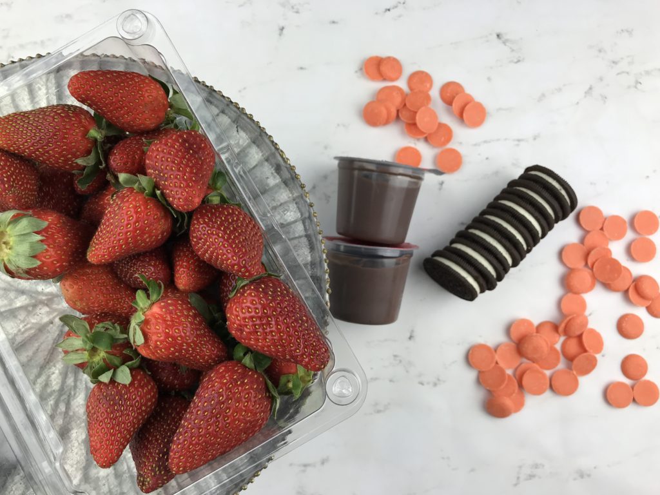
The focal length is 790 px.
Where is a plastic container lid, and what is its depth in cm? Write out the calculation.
Position in the image: (368, 248)
Edges: (325, 244), (418, 248)
Size in the image = √((418 - 325)² + (248 - 244)²) = 93 px
True size ≈ 6.6 cm
Distance from the camera = focal length · true size / size in the image = 790 · 6.6 / 93 = 56.1 cm
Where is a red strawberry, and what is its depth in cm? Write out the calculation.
Position in the image: (222, 416)
Edges: (173, 472), (257, 373)
Size in the image = √((257 - 173)² + (472 - 373)²) = 130 px
True size ≈ 7.1 cm
Distance from the camera = focal length · true size / size in the image = 790 · 7.1 / 130 = 43.1 cm
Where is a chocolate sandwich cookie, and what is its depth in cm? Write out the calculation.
Position in the image: (455, 274)
Edges: (428, 257), (480, 292)
Size in the image = √((480 - 428)² + (292 - 257)²) = 63 px
True size ≈ 4.7 cm
Distance from the camera = focal length · true size / size in the image = 790 · 4.7 / 63 = 58.9 cm
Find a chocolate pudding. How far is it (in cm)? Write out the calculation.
Position in the image: (366, 281)
Edges: (357, 244), (377, 324)
Size in the image = √((377 - 357)² + (324 - 244)²) = 82 px
True size ≈ 5.9 cm
Distance from the camera = focal length · true size / size in the image = 790 · 5.9 / 82 = 56.8 cm
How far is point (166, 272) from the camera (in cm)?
46.2
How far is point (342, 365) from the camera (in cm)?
47.3
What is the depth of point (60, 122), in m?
0.44
